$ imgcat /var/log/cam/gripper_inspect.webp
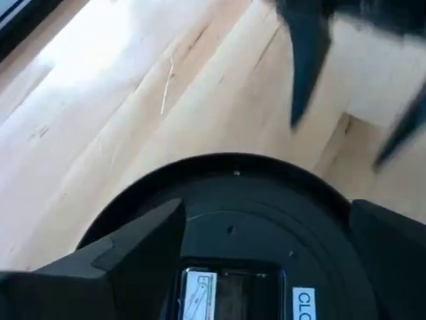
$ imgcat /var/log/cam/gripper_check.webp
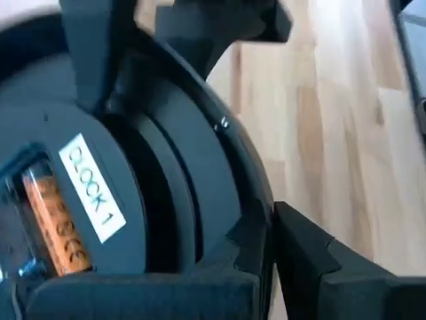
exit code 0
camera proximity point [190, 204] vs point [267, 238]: Point [267, 238].
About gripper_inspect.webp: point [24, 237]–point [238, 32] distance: 25.9 cm.
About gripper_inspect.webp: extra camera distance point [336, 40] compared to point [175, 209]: 16.4 cm.
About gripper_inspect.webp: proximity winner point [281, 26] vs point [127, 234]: Point [127, 234].
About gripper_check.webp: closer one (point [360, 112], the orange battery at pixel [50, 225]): The orange battery at pixel [50, 225].
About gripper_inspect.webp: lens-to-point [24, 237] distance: 24.1 cm.
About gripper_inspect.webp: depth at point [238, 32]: 28.2 cm.
